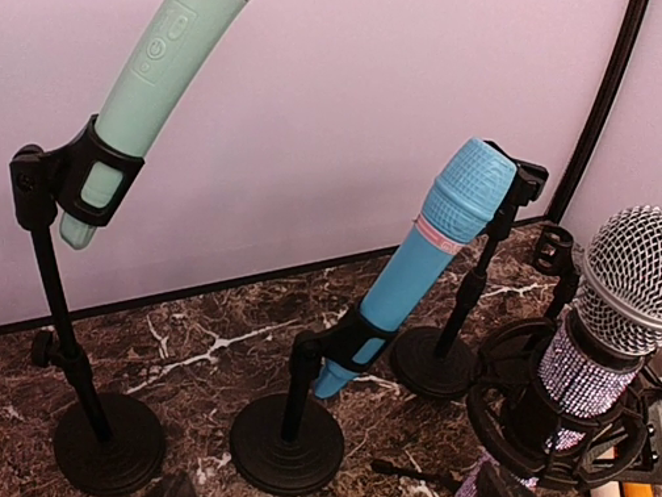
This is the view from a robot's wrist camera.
(1) To widen the gripper's gap from the black tripod stand seen at (109, 445), is a move to the left or to the right needed?
Solution: right
(2) From the camera's view, does the black tripod stand seen at (109, 445) sit to the right or to the left of the blue microphone seen at (469, 189)?
Solution: left
(3) To get to the black tripod stand seen at (109, 445), what vertical direction in the photo does the blue microphone seen at (469, 189) need to move in?
Solution: down
